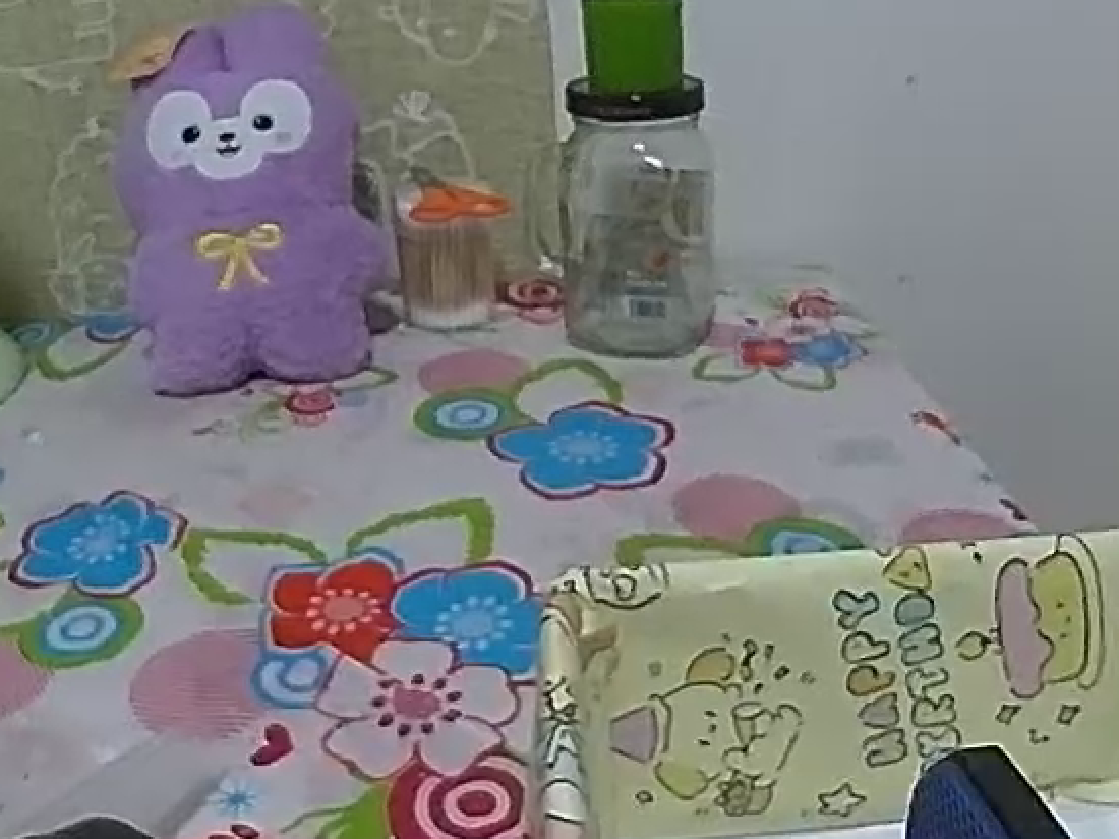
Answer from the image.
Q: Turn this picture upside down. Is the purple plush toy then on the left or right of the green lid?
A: Right
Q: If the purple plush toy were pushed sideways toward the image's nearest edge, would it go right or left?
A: Left
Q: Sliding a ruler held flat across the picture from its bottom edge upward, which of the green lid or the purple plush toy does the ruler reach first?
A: The purple plush toy
